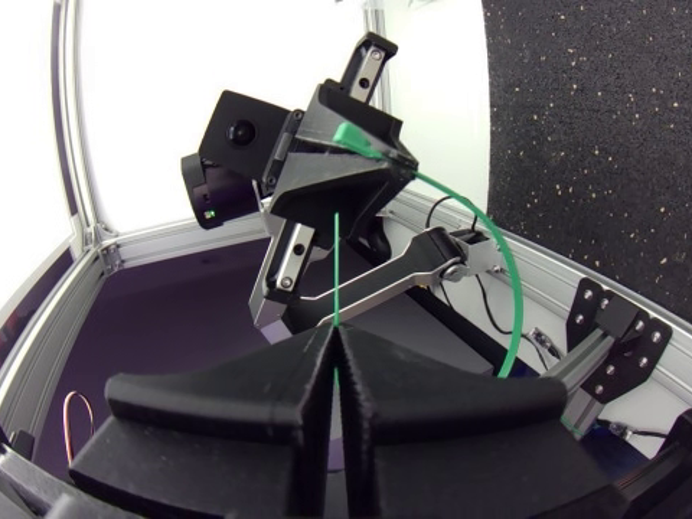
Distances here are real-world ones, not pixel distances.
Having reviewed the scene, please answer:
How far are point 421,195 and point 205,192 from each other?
58.3 centimetres

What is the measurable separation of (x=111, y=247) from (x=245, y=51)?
0.544 m

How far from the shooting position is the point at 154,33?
507mm

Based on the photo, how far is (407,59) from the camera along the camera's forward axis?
0.635m

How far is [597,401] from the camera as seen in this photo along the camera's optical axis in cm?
34.5

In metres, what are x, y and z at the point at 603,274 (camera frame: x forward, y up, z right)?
(0.342, -0.025, 0.347)

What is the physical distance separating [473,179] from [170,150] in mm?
645

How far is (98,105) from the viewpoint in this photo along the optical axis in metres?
0.517

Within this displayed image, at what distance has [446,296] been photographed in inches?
28.60

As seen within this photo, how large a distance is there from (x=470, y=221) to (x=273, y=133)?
469 mm

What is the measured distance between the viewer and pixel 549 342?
459 millimetres

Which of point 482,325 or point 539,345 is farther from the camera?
point 482,325

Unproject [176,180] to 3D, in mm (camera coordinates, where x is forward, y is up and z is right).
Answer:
(668, 178, -390)

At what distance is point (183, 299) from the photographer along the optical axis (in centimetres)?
221.5

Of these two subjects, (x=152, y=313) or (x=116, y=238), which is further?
(x=152, y=313)

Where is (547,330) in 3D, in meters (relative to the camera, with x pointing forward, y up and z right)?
(0.467, -0.123, 0.337)

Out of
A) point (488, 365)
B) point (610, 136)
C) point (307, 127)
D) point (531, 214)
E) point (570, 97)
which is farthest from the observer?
point (488, 365)

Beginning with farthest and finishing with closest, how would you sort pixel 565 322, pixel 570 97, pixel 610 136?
pixel 565 322
pixel 570 97
pixel 610 136

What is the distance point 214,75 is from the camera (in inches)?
23.91

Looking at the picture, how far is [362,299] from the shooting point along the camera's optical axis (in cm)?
48.2

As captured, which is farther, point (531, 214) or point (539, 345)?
point (539, 345)

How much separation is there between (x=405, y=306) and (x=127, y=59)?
6.676ft

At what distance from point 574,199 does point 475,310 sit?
34.0 cm
